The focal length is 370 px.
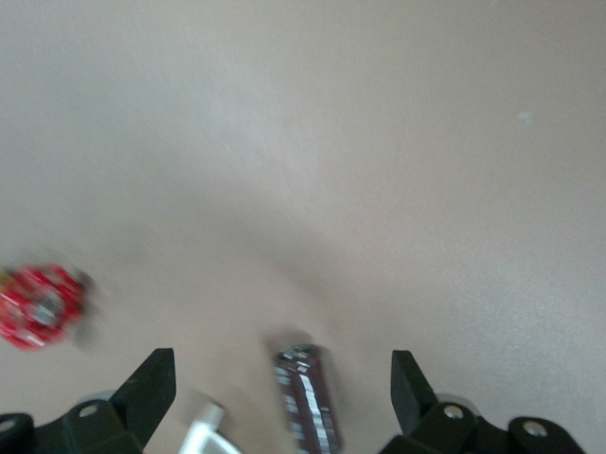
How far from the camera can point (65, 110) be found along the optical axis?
25.0 centimetres

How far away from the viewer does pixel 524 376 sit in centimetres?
22.0

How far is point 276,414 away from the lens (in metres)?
0.239

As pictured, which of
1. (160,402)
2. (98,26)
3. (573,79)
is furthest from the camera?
(98,26)

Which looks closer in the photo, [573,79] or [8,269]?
[573,79]

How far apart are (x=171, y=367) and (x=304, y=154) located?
0.143m

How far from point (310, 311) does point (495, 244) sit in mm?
120

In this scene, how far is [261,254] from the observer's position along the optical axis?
9.31 inches

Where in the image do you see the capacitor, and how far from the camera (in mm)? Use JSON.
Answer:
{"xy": [308, 397], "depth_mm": 210}

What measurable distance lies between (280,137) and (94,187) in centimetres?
13.3

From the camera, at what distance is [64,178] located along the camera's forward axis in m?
0.252

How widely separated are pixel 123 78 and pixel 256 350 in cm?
20.1

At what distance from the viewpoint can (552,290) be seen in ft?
0.710

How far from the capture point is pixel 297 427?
8.31 inches

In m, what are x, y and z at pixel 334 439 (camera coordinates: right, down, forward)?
(0.017, 0.121, 0.212)

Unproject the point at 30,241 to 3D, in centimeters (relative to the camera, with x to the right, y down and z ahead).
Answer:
(-19.4, 0.8, 25.6)

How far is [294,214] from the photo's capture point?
233 millimetres

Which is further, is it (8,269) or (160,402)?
(8,269)
